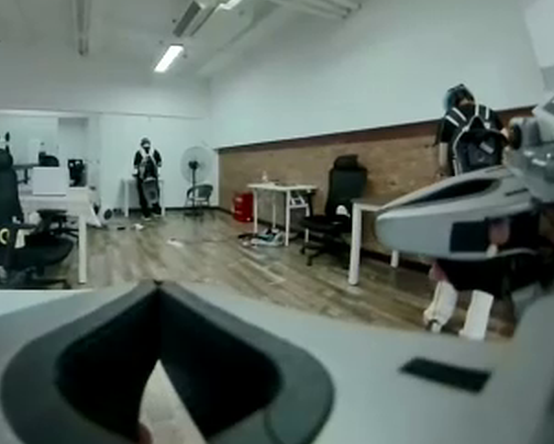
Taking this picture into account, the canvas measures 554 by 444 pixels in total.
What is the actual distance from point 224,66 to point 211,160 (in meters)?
1.969

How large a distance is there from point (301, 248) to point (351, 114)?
1690 millimetres

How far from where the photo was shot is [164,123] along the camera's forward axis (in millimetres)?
4947

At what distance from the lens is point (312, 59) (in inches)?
133.58

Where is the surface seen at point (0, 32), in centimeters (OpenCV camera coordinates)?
(-444.8, -310.0, 226.3)

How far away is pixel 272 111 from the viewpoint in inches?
163.47

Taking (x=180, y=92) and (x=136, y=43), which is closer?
(x=136, y=43)

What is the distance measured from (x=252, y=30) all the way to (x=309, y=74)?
46.19 inches

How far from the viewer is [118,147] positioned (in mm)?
4557

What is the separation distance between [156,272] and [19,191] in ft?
4.784

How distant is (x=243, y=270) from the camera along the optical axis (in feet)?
9.249

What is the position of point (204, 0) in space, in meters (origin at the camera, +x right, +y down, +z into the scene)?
(-0.574, -2.283, 2.237)

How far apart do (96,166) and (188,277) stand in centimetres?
374.3

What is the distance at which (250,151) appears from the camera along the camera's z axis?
4.799 m

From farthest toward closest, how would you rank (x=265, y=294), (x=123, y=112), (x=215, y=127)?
(x=215, y=127) → (x=123, y=112) → (x=265, y=294)

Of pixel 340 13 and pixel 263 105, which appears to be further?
pixel 263 105

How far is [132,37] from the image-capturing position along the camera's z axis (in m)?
3.557

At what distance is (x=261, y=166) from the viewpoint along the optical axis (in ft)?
15.231

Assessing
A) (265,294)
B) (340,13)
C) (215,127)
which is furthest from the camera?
(215,127)

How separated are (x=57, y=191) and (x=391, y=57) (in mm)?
3472

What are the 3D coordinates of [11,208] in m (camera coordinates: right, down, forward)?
(-1.780, 0.022, 1.336)

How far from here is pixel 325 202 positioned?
11.474 feet

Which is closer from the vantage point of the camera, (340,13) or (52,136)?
(340,13)
